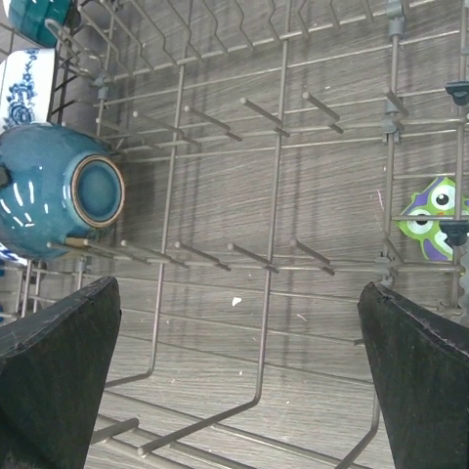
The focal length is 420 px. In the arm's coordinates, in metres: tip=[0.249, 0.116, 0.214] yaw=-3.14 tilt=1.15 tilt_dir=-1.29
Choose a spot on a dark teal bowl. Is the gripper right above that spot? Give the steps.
Dark teal bowl: pixel (58, 204)
Going straight down, the gripper lands at: (381, 308)
Offset right in the picture ≈ -0.206 m
Offset up in the picture ≈ 0.078 m
Picture right, in the arm's axes = (cos(yaw), sin(yaw)) = (cos(-3.14), sin(-3.14)) = (-1.000, -0.002)
Picture up, in the arm's axes = (-sin(yaw), cos(yaw)) = (0.002, -1.000)
Move = offset right · picture right + offset up · picture up = -0.206 · (-1.000, -0.002) + 0.078 · (0.002, -1.000) = (0.206, -0.078) m
New position = tip + move = (0.249, 0.116) + (0.206, -0.078) = (0.455, 0.038) m
Length of the move = √(0.206² + (-0.078)²) = 0.220 m
Lined up (within 0.02 m)? 0.220 ≥ 0.02, so no
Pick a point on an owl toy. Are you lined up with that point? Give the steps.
Owl toy: pixel (432, 202)
Going straight down, the gripper lands at: (381, 308)
Offset right in the picture ≈ 0.045 m
Offset up in the picture ≈ 0.071 m
Picture right, in the arm's axes = (cos(yaw), sin(yaw)) = (cos(-3.14), sin(-3.14)) = (-1.000, -0.002)
Picture up, in the arm's axes = (-sin(yaw), cos(yaw)) = (0.002, -1.000)
Move = offset right · picture right + offset up · picture up = 0.045 · (-1.000, -0.002) + 0.071 · (0.002, -1.000) = (-0.045, -0.071) m
New position = tip + move = (0.249, 0.116) + (-0.045, -0.071) = (0.204, 0.045) m
Length of the move = √((-0.045)² + (-0.071)²) = 0.084 m
Lined up (within 0.02 m)? 0.084 ≥ 0.02, so no
